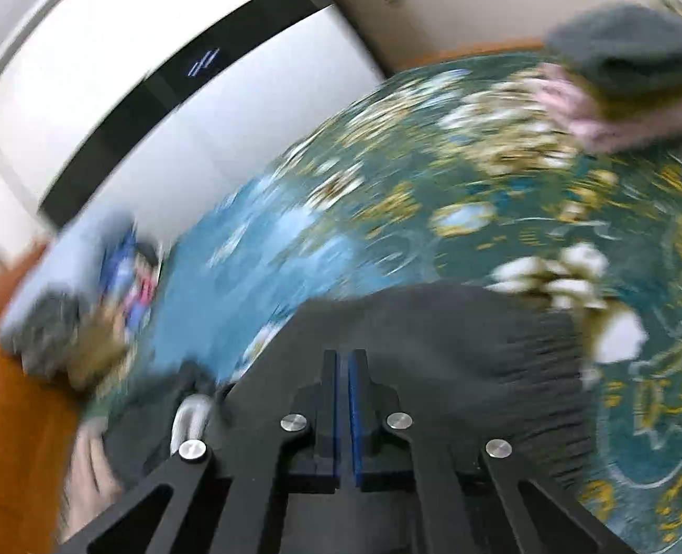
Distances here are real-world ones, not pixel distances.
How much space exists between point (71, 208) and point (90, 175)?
9.44 inches

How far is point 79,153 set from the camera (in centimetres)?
127.2

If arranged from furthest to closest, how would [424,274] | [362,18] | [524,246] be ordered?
[362,18]
[424,274]
[524,246]

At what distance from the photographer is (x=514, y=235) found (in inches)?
12.22

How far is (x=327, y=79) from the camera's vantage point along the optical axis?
5.250ft

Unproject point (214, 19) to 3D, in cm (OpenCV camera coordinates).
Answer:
(-68.5, -140.8, 123.0)

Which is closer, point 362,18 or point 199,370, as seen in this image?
point 199,370

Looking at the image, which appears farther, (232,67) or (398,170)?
(232,67)

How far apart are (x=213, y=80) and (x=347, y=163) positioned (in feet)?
3.970

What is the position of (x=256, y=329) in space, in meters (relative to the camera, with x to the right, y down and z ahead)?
(-0.135, 0.084, 0.502)

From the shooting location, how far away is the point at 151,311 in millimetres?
998

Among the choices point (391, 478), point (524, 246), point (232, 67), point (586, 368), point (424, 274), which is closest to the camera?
point (391, 478)

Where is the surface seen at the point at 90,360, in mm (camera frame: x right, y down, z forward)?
(-834, 280, 808)

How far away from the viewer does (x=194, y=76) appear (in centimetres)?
135.4

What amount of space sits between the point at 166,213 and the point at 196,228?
38.9cm

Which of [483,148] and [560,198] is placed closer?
[560,198]

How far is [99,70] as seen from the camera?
1.113m

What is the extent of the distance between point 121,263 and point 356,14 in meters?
3.413

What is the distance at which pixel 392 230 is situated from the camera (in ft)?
1.513

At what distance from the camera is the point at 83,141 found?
125.4 cm

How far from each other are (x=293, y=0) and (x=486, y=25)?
149.4cm

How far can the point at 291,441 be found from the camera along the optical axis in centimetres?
7.1

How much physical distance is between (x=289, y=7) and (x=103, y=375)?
2002 millimetres
